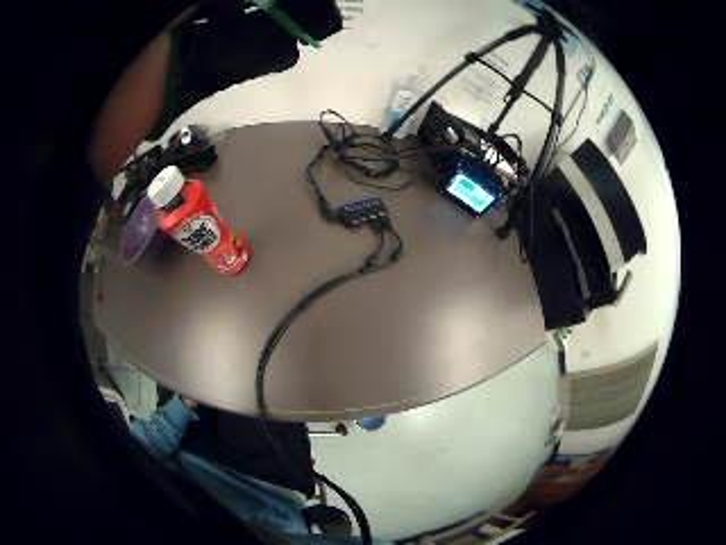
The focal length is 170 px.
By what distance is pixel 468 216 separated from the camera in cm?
37.4

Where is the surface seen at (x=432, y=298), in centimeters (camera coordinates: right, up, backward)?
(10.5, -6.0, -26.9)

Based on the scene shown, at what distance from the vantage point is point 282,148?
1.179ft

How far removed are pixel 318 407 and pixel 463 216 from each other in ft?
1.53

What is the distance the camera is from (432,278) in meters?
0.28

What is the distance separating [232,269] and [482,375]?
44.4cm

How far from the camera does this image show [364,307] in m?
0.25

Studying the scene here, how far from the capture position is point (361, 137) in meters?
0.43

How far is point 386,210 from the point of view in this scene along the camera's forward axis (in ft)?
1.00

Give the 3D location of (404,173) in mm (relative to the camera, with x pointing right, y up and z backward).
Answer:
(90, 220, -390)

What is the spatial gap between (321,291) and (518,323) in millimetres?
403

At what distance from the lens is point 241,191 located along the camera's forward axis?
0.29 m

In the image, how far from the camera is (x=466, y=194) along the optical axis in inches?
13.50

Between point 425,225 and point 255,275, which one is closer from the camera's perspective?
point 255,275

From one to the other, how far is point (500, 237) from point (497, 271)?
109 mm

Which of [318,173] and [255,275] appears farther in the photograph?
[318,173]

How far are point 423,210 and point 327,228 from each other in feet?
0.66

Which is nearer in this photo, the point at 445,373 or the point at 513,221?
the point at 445,373

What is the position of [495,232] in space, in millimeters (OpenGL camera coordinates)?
(326, 76, -371)

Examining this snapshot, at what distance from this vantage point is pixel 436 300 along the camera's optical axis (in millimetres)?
269

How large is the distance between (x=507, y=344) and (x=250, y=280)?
1.561 feet
